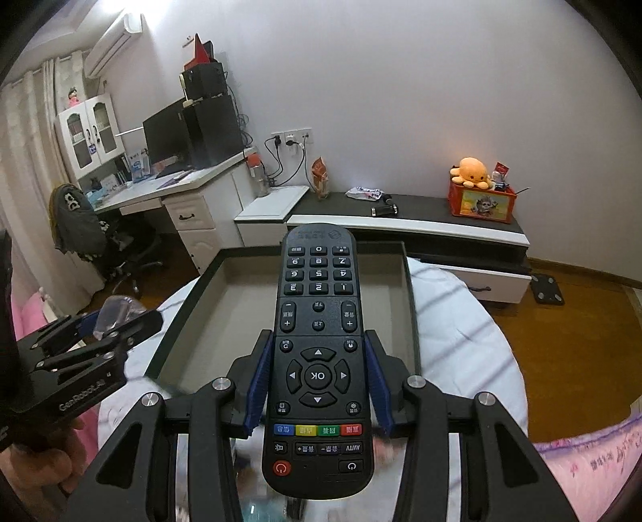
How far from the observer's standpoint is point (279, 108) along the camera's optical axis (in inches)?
44.34

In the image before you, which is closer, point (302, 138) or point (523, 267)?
point (523, 267)

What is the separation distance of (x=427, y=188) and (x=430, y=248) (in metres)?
0.404

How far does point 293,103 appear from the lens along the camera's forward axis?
1.089m

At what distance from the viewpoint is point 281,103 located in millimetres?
1102

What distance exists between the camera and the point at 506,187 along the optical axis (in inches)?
35.32

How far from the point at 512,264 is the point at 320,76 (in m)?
1.303

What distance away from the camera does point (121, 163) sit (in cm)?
163.8

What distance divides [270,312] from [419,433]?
0.293 meters

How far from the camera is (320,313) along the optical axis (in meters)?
0.117

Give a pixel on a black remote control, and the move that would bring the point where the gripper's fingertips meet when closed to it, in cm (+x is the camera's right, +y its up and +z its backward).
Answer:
(319, 341), offset (0.0, 0.7, 2.1)

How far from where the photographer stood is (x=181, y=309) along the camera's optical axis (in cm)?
28.3

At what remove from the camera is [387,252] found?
32.7cm

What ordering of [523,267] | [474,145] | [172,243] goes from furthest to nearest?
[172,243] > [474,145] > [523,267]

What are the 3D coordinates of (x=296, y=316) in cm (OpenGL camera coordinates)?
(-1.0, -1.9, -11.7)

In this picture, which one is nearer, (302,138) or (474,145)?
(474,145)

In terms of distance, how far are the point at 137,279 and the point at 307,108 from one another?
1.895 metres

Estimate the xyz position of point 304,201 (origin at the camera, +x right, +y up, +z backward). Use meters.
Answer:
(-0.068, 0.410, -1.327)
